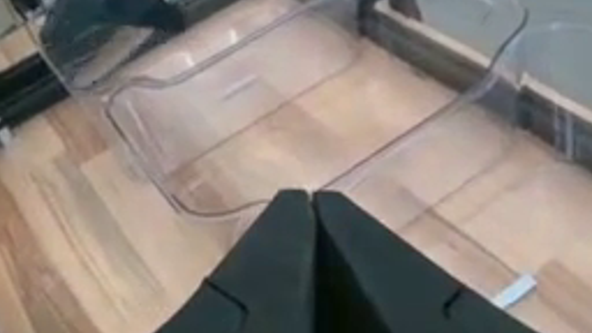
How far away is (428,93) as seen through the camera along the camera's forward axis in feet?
1.979

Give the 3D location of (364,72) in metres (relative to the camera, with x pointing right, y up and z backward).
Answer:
(0.057, 0.080, -0.640)

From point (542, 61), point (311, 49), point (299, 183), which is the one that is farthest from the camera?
point (311, 49)

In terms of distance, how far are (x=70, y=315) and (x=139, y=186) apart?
12.2 cm

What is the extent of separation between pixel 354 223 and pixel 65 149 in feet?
1.961

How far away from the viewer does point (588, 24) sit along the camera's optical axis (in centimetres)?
201.2

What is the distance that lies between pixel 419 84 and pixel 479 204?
0.136m

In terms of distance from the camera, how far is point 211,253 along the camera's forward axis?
534 millimetres

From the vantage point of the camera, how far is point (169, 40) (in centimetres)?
74.2

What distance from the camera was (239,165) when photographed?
59.3cm

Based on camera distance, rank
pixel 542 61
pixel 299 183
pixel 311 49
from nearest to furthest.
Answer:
pixel 542 61 → pixel 299 183 → pixel 311 49

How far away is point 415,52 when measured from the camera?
632mm

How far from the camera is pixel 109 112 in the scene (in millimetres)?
670

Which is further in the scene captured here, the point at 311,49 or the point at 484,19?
the point at 311,49

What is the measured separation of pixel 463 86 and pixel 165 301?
0.910ft

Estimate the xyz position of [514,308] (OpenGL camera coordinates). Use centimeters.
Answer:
(12.5, -8.1, -45.6)

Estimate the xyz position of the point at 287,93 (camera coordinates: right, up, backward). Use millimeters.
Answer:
(-7, 63, -640)

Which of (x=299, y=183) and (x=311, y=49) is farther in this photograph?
(x=311, y=49)

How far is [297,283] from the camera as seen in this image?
0.077 metres

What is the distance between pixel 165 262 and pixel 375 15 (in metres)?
0.293

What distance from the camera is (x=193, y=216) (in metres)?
0.561

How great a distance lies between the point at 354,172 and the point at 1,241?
283mm

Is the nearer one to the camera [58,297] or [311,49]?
[58,297]
